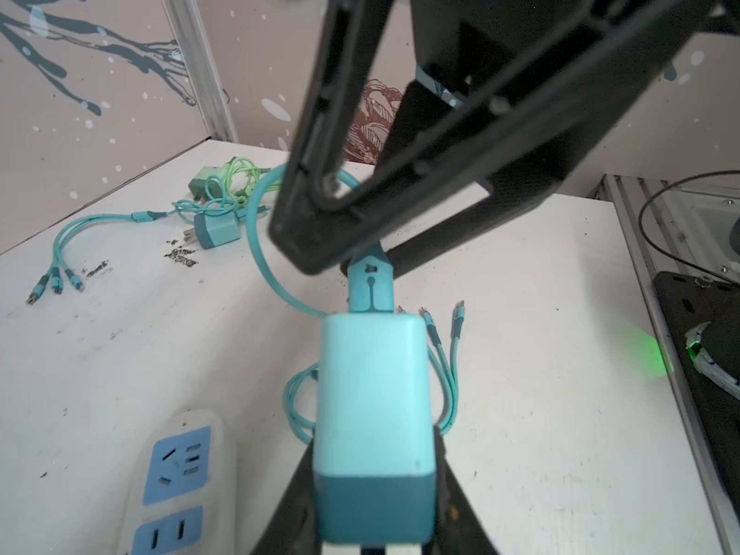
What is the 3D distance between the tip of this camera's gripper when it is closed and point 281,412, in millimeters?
164

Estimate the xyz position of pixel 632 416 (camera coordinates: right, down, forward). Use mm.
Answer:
(190, 94, 228)

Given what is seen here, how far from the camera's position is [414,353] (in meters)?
0.070

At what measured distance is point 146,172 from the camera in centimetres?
56.9

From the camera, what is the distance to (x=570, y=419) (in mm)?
227

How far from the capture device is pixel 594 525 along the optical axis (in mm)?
186

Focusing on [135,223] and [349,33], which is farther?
[135,223]

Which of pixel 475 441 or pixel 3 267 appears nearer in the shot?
pixel 475 441

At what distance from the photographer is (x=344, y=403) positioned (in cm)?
6.7

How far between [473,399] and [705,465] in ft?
0.479

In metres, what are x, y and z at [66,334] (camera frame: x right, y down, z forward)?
(-0.287, 0.050, 0.296)

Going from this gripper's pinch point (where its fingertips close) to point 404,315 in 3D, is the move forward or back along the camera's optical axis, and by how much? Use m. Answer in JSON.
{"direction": "back", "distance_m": 0.022}

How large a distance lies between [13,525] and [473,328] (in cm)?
34.1

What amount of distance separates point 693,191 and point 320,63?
1.916 feet

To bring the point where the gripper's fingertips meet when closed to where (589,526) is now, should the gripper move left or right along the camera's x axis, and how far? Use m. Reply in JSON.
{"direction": "right", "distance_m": 0.130}

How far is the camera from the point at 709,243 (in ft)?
1.147

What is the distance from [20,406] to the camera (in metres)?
0.247

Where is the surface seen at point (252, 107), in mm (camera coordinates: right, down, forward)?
(-238, -322, 623)

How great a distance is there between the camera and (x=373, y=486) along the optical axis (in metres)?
0.063

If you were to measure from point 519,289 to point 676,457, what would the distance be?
157 mm

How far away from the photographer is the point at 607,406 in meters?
0.233

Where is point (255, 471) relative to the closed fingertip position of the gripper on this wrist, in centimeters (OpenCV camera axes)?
(-7.6, 7.2, 11.6)

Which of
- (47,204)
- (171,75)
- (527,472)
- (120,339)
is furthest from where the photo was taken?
(171,75)

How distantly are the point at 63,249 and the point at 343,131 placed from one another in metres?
0.494

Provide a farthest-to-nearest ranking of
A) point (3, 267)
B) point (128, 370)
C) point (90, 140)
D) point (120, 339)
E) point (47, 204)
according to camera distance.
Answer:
point (90, 140), point (47, 204), point (3, 267), point (120, 339), point (128, 370)

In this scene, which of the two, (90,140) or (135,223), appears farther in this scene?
(90,140)

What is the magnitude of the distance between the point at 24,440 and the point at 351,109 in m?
0.330
